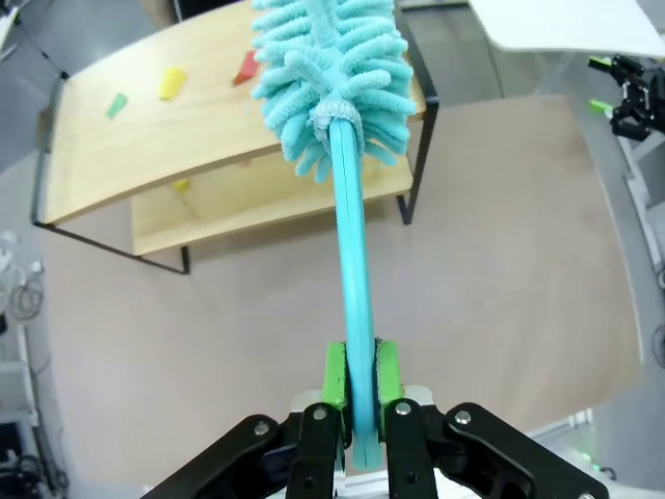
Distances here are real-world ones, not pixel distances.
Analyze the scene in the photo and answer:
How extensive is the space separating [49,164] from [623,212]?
1993mm

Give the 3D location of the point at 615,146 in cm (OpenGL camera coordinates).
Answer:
(138.8, 54.9, -146.5)

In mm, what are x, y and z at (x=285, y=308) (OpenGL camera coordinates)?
(-87, -86, -617)

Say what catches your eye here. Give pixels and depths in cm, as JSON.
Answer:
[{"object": "duster", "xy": [333, 73], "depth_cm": 13.7}]

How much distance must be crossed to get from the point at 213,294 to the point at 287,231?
0.561ft

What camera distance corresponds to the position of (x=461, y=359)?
571 mm

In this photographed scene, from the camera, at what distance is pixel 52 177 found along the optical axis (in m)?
0.324

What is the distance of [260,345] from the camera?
60.9 cm

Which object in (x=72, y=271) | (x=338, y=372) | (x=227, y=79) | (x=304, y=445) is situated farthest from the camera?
(x=72, y=271)

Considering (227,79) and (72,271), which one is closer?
(227,79)

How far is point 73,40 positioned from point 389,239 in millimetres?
2743

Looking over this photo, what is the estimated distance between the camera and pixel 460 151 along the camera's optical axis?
635mm

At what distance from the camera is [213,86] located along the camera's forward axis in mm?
315

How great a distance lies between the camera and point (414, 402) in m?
0.104

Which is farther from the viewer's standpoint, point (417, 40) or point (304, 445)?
point (417, 40)

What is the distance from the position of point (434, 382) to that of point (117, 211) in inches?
27.12

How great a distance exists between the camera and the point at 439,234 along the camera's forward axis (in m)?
0.611

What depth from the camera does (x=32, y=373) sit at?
1563mm
